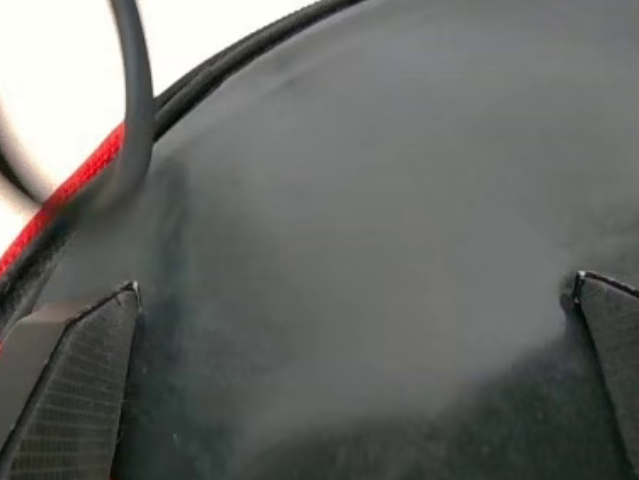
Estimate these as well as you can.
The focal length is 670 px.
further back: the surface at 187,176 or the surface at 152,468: The surface at 187,176
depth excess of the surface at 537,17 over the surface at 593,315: 3 cm
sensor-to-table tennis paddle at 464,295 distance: 11 cm
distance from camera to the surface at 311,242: 11 cm
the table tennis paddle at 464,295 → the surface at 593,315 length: 2 cm
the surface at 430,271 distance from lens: 11 cm
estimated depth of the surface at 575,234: 11 cm
